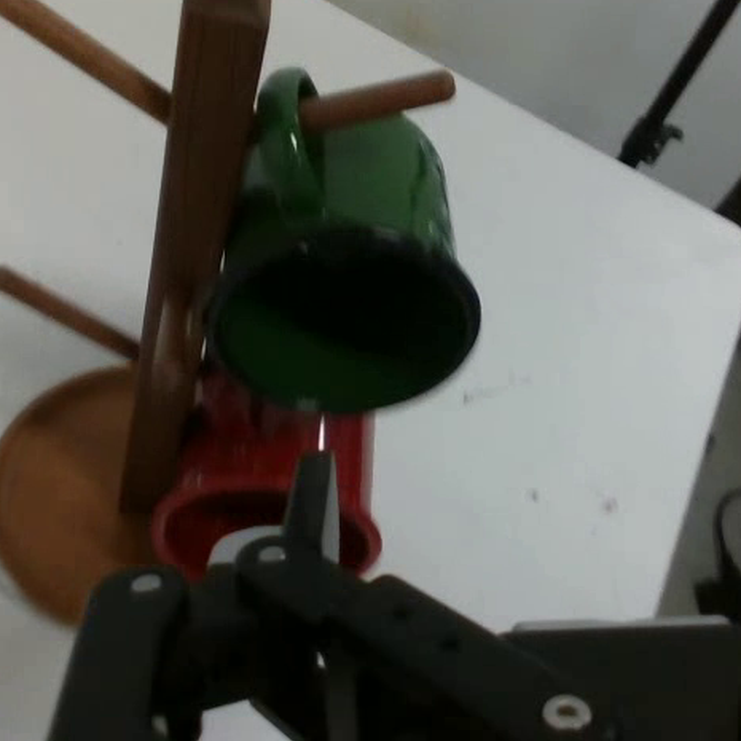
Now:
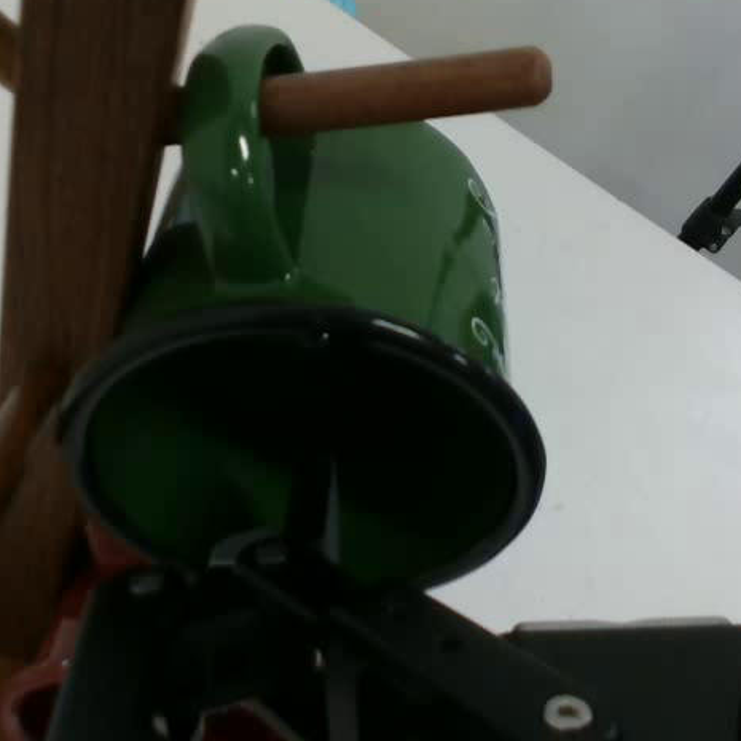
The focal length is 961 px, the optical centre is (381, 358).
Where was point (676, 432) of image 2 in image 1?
[618, 316]
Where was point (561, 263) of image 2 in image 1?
[516, 189]
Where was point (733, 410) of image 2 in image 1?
[664, 294]
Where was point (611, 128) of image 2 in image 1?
[557, 59]
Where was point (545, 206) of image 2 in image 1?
[499, 142]
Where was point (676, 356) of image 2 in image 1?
[615, 255]
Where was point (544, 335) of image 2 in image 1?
[506, 250]
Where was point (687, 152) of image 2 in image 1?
[627, 74]
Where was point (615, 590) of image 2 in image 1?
[575, 439]
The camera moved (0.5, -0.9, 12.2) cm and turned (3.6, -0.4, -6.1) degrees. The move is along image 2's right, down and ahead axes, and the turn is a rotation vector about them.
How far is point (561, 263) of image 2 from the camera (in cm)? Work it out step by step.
Match in image 1: (516, 189)
Lens distortion: small
Corrected for the turn = (516, 189) rotated by (-3.6, 0.4, 6.1) degrees = (536, 266)
Shift in x = 536 - 561 = -25 px
Pixels from centre = 536 - 381 = 155 px
Depth = (focal length * move right - pixels from centre * move ahead) / shift = (961 * 0.5 - 155 * 12.2) / (-25) = (480.5 - 1891) / (-25) = -1410.5 / (-25) = 56.4 cm
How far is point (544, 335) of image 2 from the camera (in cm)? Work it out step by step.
Match in image 1: (506, 250)
Lens distortion: small
Corrected for the turn = (506, 250) rotated by (-3.6, 0.4, 6.1) degrees = (520, 325)
Shift in x = 520 - 544 = -24 px
Pixels from centre = 520 - 381 = 139 px
Depth = (focal length * move right - pixels from centre * move ahead) / shift = (961 * 0.5 - 139 * 12.2) / (-24) = (480.5 - 1695.8) / (-24) = -1215.3 / (-24) = 50.6 cm
